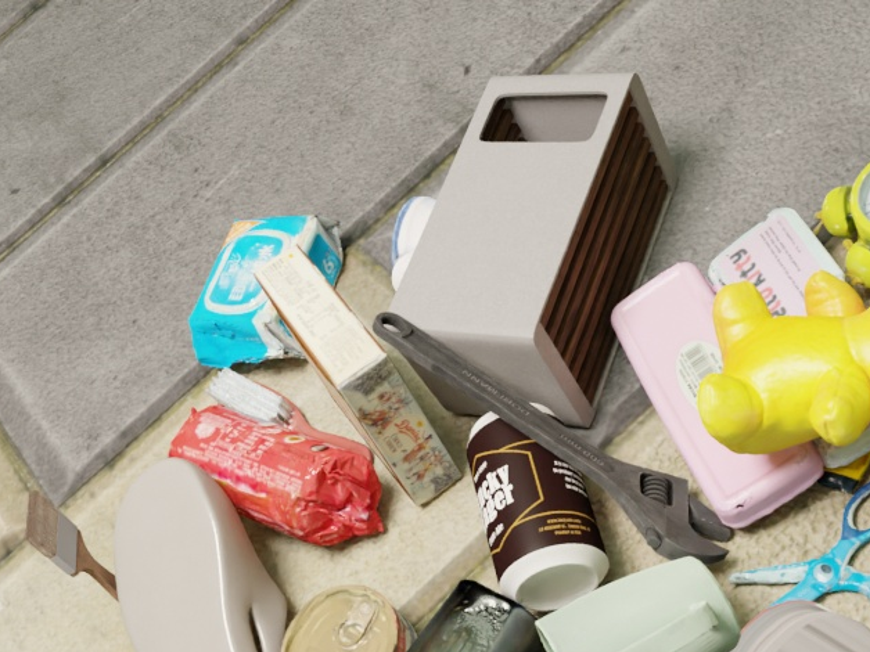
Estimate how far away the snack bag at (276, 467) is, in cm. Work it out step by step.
Opposite edges: (168, 455), (383, 520)
Real span ~ 16.3 cm
Span in the image = sqrt((383 - 168)**2 + (520 - 455)**2) = 225 px
Focal length ~ 1270 px
Depth = focal length * real span / span in the image = 1270 * 16.3 / 225 = 92.0 cm
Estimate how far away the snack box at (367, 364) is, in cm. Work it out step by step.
Opposite edges: (275, 256), (442, 491)
Real span ~ 20.3 cm
Span in the image = sqrt((442 - 275)**2 + (491 - 256)**2) = 288 px
Depth = focal length * real span / span in the image = 1270 * 20.3 / 288 = 89.5 cm
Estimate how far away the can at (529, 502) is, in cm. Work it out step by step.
Opposite edges: (489, 411), (549, 611)
Real span ~ 13.7 cm
Span in the image = sqrt((549 - 489)**2 + (611 - 411)**2) = 209 px
Depth = focal length * real span / span in the image = 1270 * 13.7 / 209 = 83.2 cm
